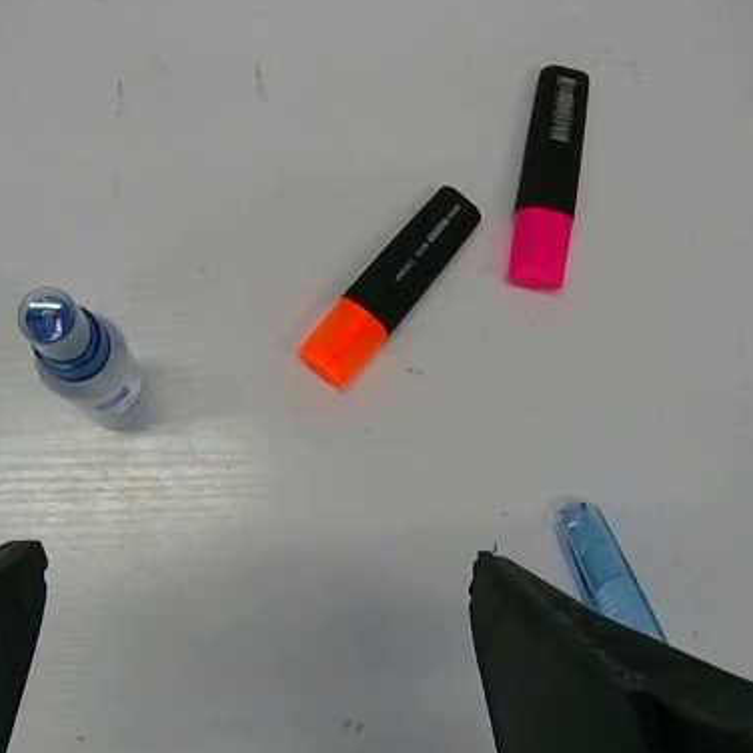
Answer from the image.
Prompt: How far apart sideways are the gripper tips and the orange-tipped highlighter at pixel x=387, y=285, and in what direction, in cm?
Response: For the orange-tipped highlighter at pixel x=387, y=285: 4.9 centimeters to the right.

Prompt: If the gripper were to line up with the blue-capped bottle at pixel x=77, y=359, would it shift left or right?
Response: Left for the blue-capped bottle at pixel x=77, y=359.

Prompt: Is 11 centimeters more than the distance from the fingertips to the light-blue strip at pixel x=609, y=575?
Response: No.

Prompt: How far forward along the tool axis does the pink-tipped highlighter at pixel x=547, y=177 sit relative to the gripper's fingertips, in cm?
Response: 24.9 centimeters more.

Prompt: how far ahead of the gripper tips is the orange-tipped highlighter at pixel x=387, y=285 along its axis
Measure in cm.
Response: About 20.1 centimeters, forward only.

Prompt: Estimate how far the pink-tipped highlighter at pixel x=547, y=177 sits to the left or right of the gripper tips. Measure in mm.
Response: Roughly 123 millimeters to the right for the pink-tipped highlighter at pixel x=547, y=177.

